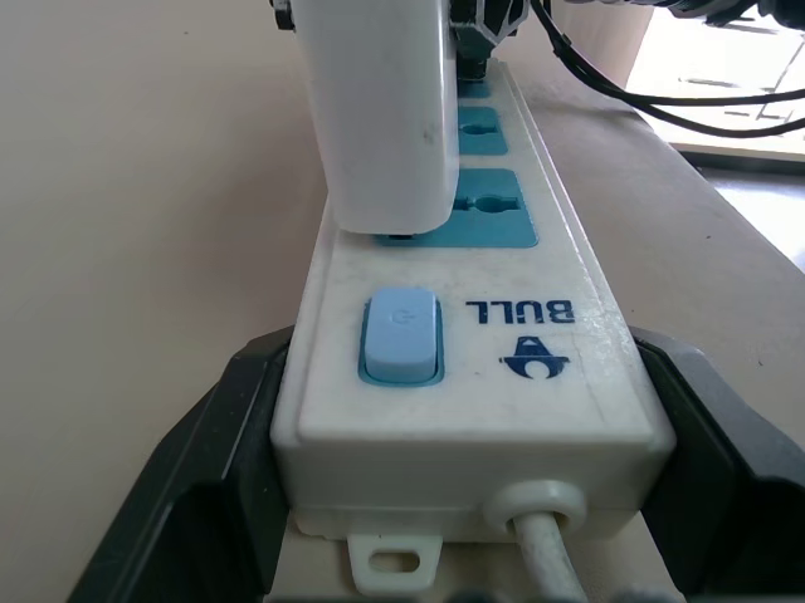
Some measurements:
Q1. To move the view from the power strip at pixel (541, 417) over to the blue switch at pixel (400, 329), should the frame pan right or left?
A1. left

Q2. Shove the blue switch at pixel (400, 329) toward the power strip at pixel (541, 417): does it go left or right in this picture?
A2. right

